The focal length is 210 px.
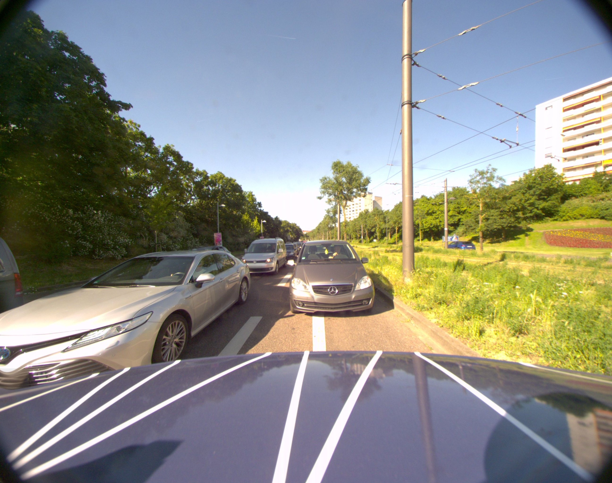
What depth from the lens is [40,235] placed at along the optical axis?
11.9 meters

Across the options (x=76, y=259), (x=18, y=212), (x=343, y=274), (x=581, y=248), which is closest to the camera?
(x=343, y=274)

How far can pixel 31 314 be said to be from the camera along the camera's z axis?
259 centimetres

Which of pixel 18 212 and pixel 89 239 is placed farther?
pixel 89 239

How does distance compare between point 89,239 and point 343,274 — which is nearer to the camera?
point 343,274

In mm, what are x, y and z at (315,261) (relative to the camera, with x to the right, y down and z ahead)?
(243, 504, 6106)

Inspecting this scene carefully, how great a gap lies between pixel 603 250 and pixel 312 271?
1477 inches

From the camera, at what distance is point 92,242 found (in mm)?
13979

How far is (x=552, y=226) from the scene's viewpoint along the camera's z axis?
33921 mm

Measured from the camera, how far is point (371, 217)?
51.1 m

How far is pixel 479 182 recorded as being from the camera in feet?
63.3

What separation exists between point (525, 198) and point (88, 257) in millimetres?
48831

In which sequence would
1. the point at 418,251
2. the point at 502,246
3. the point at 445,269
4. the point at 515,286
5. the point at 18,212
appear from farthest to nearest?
the point at 502,246
the point at 418,251
the point at 18,212
the point at 445,269
the point at 515,286

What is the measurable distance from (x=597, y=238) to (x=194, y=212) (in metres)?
51.4

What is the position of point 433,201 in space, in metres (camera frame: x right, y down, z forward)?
(29.03, -9.78, 49.27)

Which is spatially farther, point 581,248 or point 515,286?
point 581,248

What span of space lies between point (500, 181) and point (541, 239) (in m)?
22.8

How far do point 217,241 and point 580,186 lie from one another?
194ft

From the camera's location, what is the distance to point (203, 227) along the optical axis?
92.0 feet

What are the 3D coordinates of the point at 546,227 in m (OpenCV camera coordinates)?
(38.41, -2.68, 34.48)

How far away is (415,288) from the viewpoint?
19.5ft

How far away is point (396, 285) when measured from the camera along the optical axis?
638 centimetres

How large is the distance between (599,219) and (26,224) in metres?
61.8
